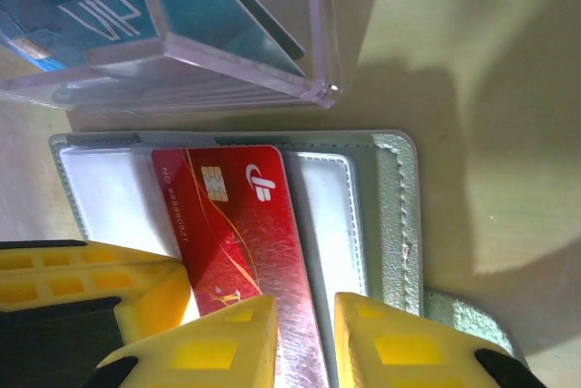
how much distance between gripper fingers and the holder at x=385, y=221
1.1 inches.
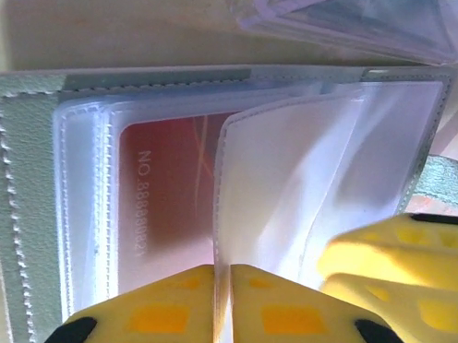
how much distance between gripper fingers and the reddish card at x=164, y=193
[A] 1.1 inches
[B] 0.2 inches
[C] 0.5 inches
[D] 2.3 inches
[A] 1.1 inches
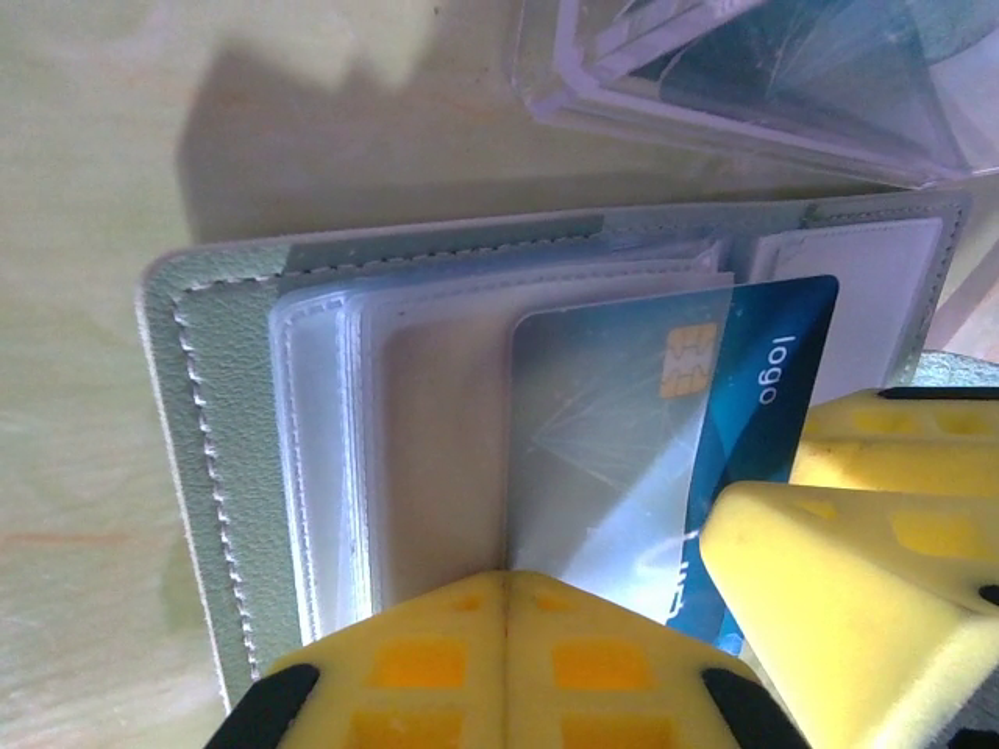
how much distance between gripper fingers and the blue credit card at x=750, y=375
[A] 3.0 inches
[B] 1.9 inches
[B] 1.9 inches
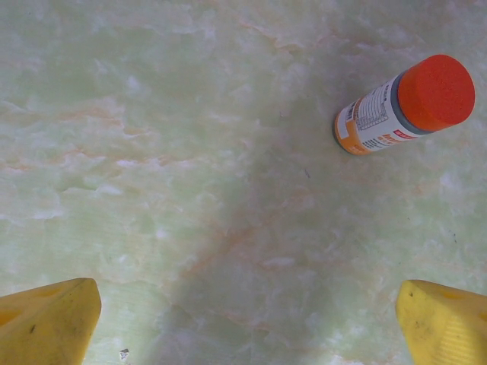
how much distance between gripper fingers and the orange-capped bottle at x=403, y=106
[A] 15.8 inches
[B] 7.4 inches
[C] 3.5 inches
[B] 7.4 inches
